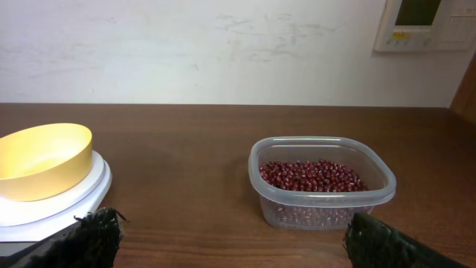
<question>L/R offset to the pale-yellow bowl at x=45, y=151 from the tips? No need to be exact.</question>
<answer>left by 27 centimeters</answer>
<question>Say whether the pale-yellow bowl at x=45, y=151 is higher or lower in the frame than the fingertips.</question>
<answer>higher</answer>
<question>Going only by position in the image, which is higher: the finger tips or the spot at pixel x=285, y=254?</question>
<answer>the finger tips</answer>
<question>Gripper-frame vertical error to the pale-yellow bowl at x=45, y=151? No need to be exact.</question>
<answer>down by 9 centimeters</answer>
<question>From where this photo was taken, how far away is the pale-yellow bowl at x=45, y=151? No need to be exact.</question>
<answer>approx. 34 centimeters</answer>
